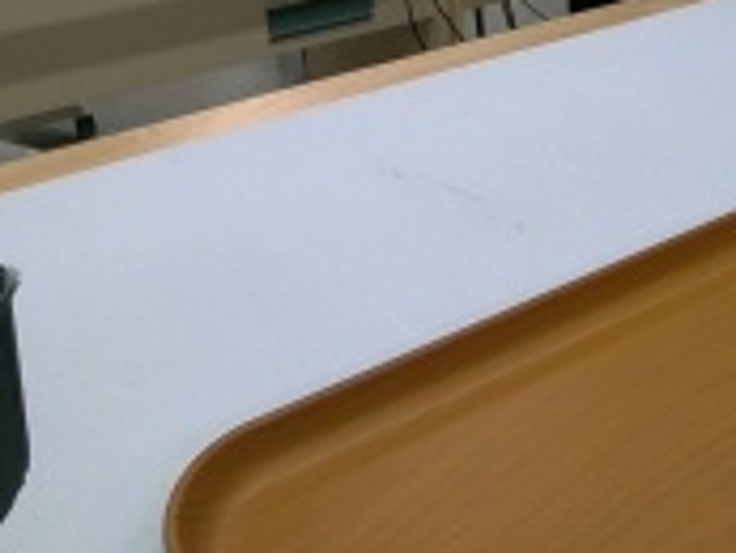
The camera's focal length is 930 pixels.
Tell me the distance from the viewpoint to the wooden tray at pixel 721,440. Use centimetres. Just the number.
22.6

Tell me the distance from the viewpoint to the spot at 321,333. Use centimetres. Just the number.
28.3

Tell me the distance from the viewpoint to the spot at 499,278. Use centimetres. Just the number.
30.6

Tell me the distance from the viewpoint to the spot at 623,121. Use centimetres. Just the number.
41.8

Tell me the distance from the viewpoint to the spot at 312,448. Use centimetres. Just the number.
23.1

